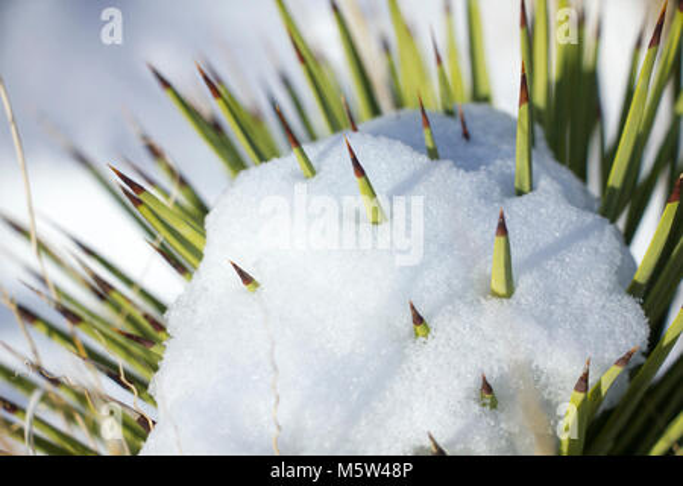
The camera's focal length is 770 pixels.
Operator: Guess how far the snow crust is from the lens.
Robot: 40.2 centimeters from the camera.
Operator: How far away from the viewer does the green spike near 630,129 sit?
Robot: Estimated at 42.0 centimeters.
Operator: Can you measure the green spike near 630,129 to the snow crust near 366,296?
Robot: It's about 17.1 centimeters.
